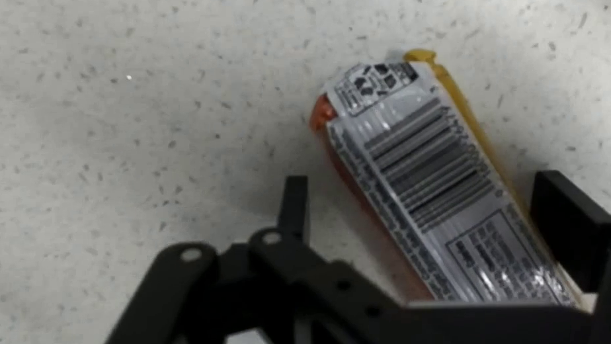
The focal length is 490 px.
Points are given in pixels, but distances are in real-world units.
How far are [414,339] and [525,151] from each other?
0.10 m

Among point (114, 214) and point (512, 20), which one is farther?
point (114, 214)

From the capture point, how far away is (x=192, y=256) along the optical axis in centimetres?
11.4

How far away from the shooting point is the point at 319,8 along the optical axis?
0.496ft

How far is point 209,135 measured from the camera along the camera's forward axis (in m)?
0.17

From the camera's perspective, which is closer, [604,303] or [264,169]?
[604,303]

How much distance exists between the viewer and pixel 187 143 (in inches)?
6.65

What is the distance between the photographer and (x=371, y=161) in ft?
0.49

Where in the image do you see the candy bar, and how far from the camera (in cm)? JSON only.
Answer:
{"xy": [432, 169], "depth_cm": 14.8}

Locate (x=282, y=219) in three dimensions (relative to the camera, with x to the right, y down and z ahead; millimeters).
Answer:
(-6, 13, 133)

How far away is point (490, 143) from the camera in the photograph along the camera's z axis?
15.8 centimetres

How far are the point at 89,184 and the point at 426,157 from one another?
0.388 ft

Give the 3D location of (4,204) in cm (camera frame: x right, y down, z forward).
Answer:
(-10.9, 1.2, 18.4)

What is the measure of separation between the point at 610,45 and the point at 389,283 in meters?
0.11

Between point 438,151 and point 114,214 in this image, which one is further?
point 114,214

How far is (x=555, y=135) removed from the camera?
0.509 ft

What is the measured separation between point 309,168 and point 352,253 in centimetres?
3.5

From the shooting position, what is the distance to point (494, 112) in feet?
0.51
